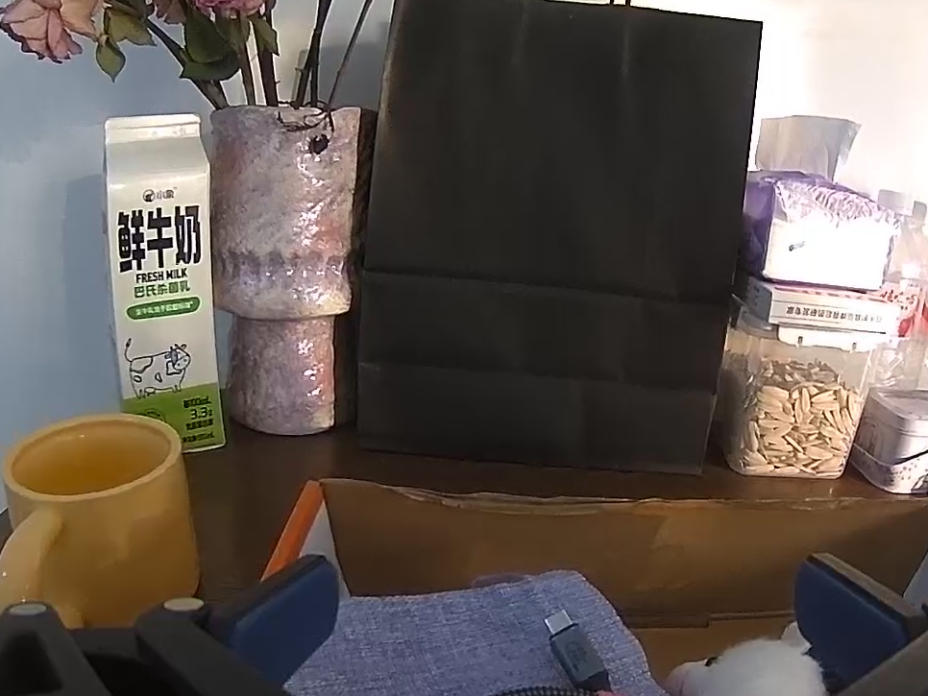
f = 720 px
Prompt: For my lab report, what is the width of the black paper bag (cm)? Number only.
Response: 24.6

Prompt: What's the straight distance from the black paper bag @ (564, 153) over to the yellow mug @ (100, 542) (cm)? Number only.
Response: 35.9

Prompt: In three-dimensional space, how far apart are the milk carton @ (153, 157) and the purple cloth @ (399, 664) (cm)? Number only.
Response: 36.6

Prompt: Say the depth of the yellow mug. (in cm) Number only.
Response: 25.5

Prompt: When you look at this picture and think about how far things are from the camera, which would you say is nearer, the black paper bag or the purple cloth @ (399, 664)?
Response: purple cloth

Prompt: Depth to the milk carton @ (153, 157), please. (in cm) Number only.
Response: 39.0

